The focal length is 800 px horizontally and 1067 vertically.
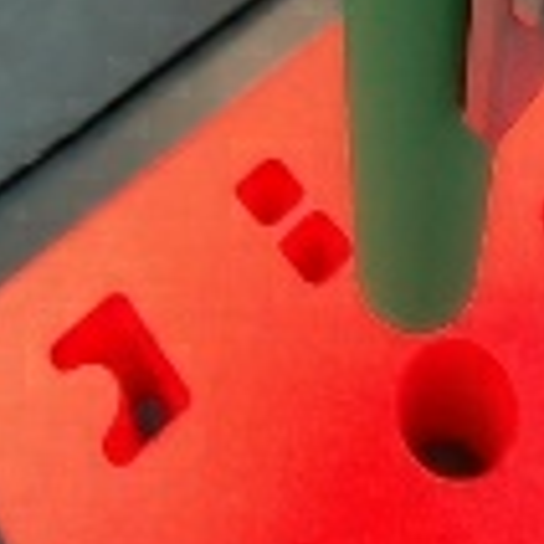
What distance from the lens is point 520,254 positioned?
0.255 metres

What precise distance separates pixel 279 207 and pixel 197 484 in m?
0.087

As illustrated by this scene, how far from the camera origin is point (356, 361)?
0.244 m

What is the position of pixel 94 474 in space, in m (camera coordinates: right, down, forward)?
(-0.048, 0.042, 0.236)

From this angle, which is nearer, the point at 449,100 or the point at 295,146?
the point at 449,100

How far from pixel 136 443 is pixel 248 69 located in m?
0.162

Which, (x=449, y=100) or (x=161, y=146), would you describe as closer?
(x=449, y=100)

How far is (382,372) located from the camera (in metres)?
0.242

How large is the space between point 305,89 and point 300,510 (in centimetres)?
12.4

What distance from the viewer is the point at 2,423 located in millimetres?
246

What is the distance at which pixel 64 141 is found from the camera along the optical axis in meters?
0.357

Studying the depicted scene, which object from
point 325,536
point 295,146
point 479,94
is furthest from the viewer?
point 295,146

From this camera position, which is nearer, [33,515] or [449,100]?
[449,100]

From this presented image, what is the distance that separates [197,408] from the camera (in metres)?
0.242

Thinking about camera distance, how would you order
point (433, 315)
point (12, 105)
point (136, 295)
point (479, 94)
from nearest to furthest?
point (479, 94), point (433, 315), point (136, 295), point (12, 105)

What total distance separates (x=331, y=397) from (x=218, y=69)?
17.1cm

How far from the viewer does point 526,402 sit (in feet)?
0.760

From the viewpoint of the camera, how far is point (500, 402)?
0.796ft

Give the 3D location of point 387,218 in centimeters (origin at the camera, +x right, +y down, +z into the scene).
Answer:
(2.4, -0.8, 16.4)

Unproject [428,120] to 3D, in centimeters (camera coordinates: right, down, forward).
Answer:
(2.8, -2.0, 13.9)

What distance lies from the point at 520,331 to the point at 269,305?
0.258ft

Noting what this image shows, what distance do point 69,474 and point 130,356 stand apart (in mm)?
44

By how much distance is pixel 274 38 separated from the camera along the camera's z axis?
1.243 ft
